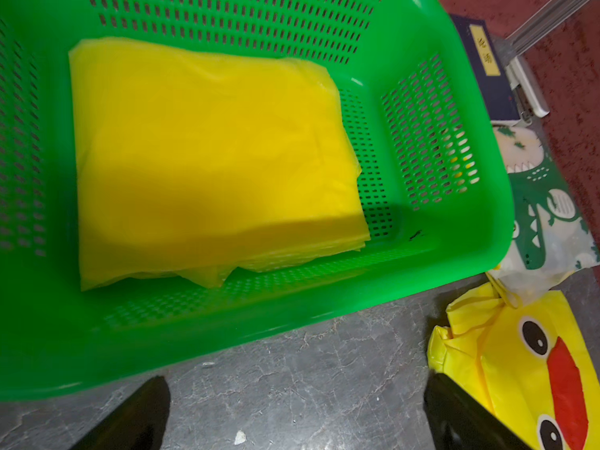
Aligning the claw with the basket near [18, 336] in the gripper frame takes 10.8 cm left and 0.9 cm up.
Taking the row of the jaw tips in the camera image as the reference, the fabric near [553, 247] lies above it.
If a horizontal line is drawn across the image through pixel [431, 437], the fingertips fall above it.
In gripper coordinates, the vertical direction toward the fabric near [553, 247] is down.
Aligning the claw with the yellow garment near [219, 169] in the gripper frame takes 6.0 cm left and 3.8 cm up.
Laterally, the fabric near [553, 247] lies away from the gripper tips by 33.3 cm right.
